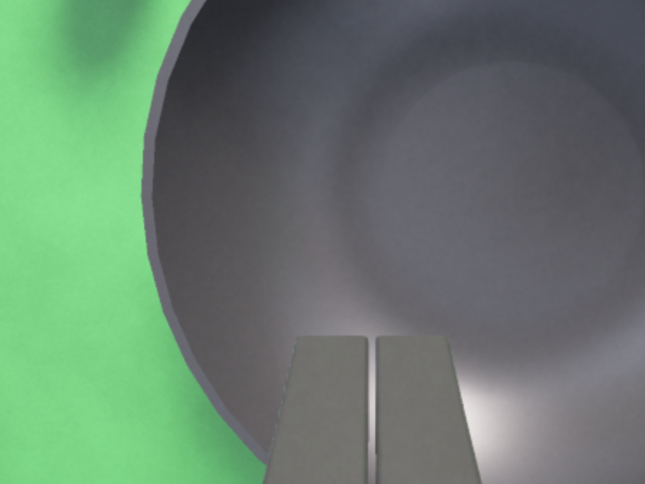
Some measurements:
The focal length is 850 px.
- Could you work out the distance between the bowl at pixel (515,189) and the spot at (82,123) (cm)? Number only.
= 13.1
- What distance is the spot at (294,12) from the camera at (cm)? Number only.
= 20.8
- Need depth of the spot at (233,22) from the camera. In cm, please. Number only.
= 20.2
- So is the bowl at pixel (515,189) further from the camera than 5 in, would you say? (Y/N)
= Y
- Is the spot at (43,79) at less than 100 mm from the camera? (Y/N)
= N
